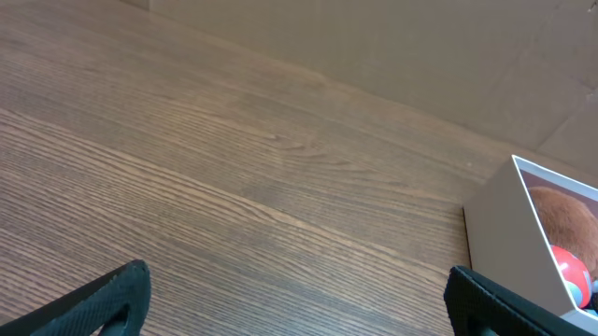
How much more forward travel do the fingers need to be level with the brown plush?
Answer:
Still 0.164m.
Does the brown plush appear on the right-hand side relative to the gripper?
Answer:
yes
